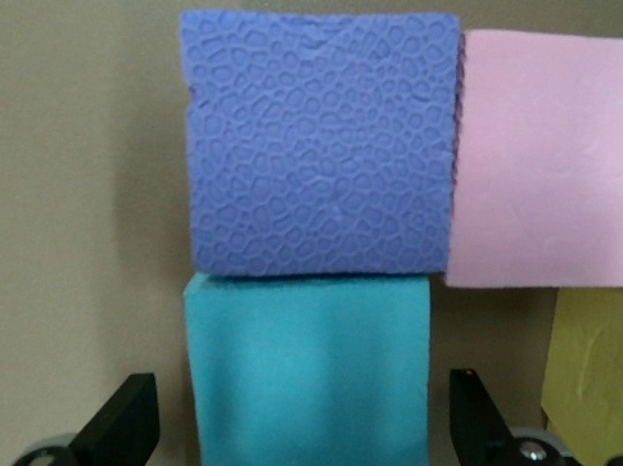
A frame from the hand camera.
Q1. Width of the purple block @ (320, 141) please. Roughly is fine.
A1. 6 centimetres

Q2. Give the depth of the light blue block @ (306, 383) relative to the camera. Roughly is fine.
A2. 12 centimetres

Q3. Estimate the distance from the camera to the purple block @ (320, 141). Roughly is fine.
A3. 11 centimetres

